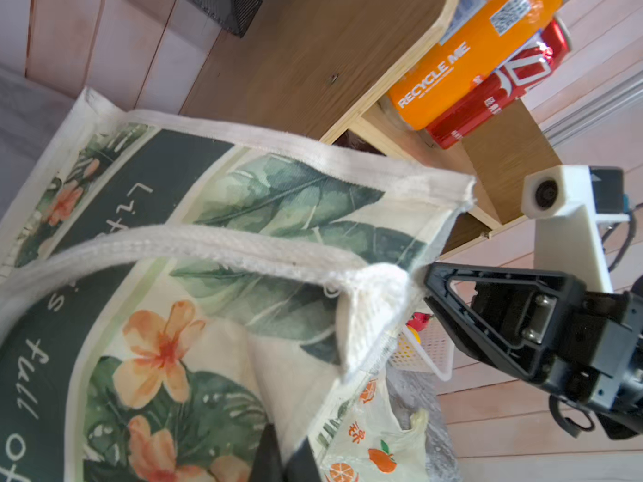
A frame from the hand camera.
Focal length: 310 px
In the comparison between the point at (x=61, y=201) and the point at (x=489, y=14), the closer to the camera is the point at (x=61, y=201).
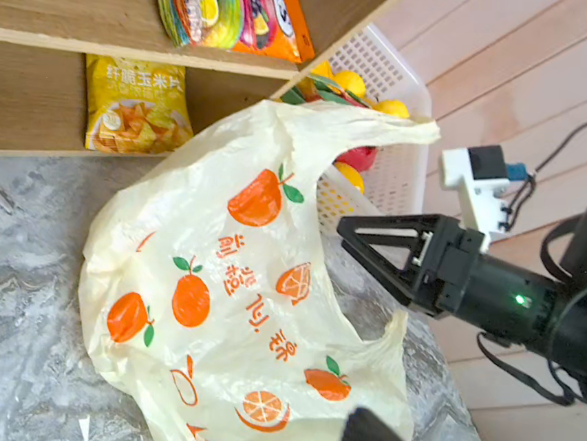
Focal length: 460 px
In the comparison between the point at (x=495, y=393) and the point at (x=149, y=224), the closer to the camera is the point at (x=149, y=224).
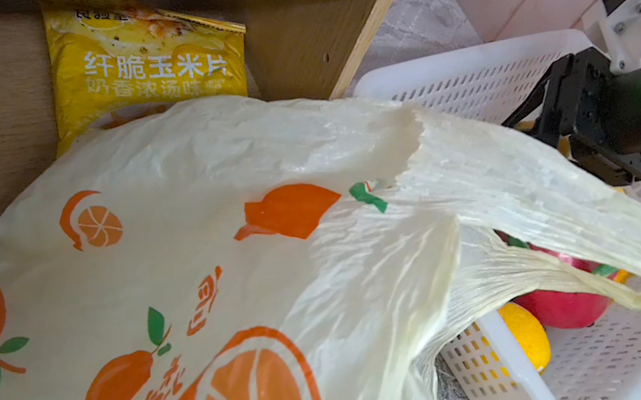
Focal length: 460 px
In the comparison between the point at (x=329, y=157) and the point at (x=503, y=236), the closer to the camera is the point at (x=503, y=236).
